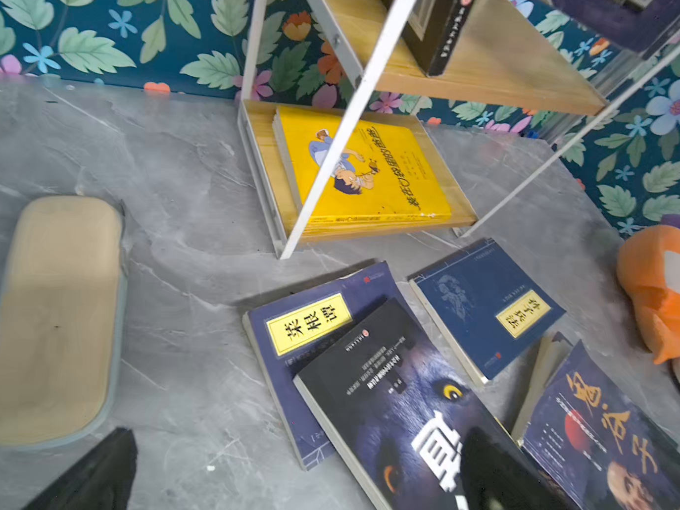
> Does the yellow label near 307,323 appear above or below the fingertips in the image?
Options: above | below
above
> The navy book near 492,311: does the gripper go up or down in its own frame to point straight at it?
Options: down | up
down
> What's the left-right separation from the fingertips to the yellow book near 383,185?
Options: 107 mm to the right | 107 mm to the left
107 mm to the right
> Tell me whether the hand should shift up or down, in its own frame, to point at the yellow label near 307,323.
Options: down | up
down
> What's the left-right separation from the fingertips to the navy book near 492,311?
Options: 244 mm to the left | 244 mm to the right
244 mm to the right
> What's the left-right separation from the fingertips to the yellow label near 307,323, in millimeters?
10 mm to the right
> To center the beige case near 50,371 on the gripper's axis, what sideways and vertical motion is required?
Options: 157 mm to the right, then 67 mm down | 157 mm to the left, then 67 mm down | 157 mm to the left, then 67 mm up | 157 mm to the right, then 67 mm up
157 mm to the left, then 67 mm down
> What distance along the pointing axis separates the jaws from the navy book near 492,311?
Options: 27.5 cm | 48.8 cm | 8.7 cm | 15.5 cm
27.5 cm
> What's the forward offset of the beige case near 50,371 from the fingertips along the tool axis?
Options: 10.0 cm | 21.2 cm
10.0 cm
